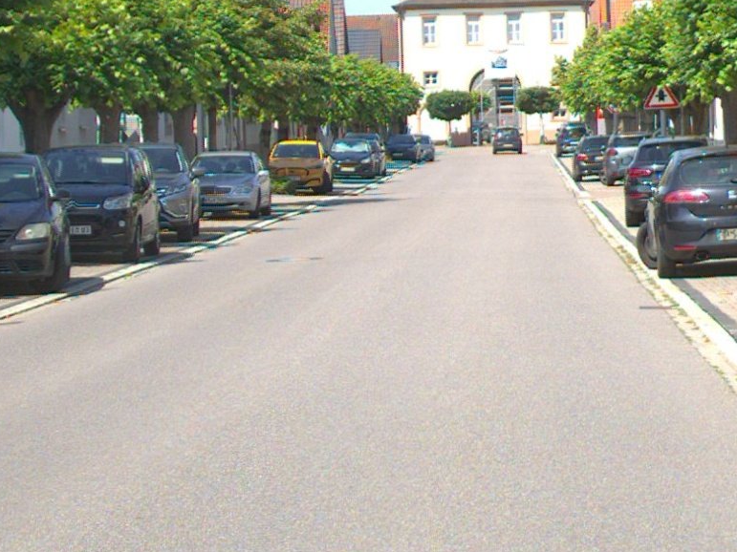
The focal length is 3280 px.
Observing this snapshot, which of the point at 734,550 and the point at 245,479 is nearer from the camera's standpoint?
the point at 734,550

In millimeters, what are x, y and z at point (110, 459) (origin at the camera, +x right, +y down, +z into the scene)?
(-1257, 892, 16094)

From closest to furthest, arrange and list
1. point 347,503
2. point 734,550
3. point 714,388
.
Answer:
1. point 734,550
2. point 347,503
3. point 714,388

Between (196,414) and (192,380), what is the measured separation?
2.78 m

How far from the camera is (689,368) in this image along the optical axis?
71.8ft

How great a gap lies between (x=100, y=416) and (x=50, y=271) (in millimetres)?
17626

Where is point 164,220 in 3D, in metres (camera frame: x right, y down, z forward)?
(-2.84, -0.78, 45.95)

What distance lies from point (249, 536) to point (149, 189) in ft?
109

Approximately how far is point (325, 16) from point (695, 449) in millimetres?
64280

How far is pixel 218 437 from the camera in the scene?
1724 cm

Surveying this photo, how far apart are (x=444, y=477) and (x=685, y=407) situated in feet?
13.5

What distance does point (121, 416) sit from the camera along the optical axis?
62.2 ft

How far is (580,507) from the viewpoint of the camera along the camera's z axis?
13574 mm

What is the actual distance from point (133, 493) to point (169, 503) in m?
0.47

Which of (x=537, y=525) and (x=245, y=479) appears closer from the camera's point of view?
(x=537, y=525)

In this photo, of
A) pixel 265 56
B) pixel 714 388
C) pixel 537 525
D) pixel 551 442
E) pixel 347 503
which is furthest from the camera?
pixel 265 56

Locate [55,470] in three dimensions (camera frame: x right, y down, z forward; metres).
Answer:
(-1.49, 0.92, 15.76)

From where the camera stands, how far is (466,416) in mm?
18231

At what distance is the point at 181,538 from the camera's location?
42.0 ft

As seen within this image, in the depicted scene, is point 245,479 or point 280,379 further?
point 280,379

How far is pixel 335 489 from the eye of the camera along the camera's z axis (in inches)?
569

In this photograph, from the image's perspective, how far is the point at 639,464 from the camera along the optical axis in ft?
50.7

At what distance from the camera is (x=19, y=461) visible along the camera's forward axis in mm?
16257
